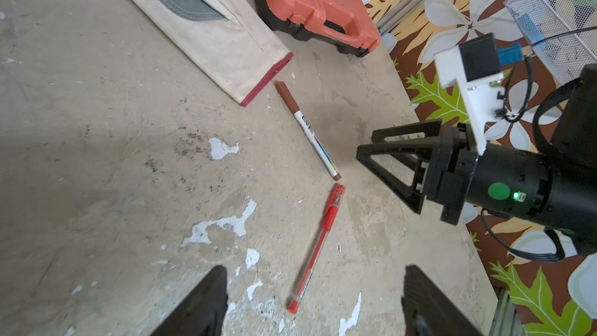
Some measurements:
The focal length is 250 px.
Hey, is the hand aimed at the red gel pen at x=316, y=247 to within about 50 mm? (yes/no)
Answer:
No.
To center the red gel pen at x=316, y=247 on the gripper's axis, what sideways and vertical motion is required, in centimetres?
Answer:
Right: 0.1 cm and down: 12.4 cm.
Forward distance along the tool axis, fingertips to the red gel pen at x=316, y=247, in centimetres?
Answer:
12.3 cm.
